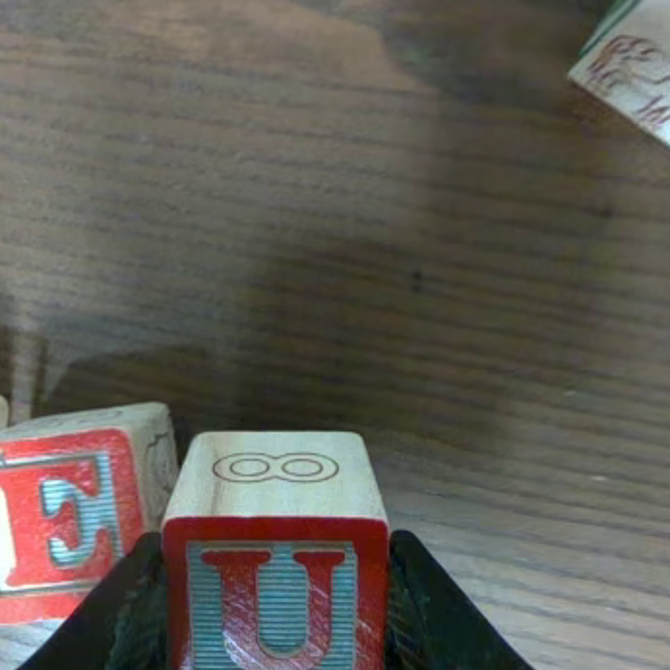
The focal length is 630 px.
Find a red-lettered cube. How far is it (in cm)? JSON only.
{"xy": [274, 545], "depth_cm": 8.3}
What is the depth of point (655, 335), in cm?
12.2
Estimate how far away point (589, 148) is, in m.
0.120
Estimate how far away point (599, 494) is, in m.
0.124
